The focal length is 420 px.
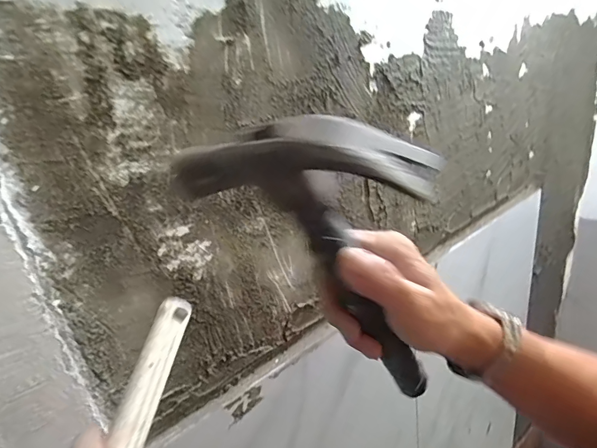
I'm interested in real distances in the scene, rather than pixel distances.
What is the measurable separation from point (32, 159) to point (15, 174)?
0.047ft

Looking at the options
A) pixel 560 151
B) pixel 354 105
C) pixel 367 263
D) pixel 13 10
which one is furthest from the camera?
pixel 560 151

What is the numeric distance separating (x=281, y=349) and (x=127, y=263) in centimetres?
21.0

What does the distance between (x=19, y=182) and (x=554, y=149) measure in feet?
3.067

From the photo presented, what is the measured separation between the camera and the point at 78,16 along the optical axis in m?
0.295

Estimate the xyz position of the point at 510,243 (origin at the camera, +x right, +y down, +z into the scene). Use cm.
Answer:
(45.4, 4.3, 86.4)

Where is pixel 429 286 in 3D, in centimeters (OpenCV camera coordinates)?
(8.7, 4.1, 27.2)

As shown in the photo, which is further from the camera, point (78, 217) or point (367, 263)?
point (78, 217)

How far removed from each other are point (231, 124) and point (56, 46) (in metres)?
0.137

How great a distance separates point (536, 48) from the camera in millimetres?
672

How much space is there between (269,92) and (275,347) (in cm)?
27.8

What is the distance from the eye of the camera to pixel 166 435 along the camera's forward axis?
418mm

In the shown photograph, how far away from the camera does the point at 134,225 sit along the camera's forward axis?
0.354m

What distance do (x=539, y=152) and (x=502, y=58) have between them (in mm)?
314

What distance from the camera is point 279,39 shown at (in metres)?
0.389

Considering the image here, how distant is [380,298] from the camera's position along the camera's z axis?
0.254 m

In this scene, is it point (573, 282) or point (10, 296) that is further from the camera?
point (573, 282)

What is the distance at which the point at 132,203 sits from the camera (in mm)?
349

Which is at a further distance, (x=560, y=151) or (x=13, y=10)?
(x=560, y=151)

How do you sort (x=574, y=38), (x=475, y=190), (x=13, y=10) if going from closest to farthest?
(x=13, y=10), (x=475, y=190), (x=574, y=38)

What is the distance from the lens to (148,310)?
0.379 m

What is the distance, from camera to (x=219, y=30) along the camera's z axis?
1.165 ft

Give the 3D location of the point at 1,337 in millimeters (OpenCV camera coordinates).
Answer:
(-201, 77, 306)
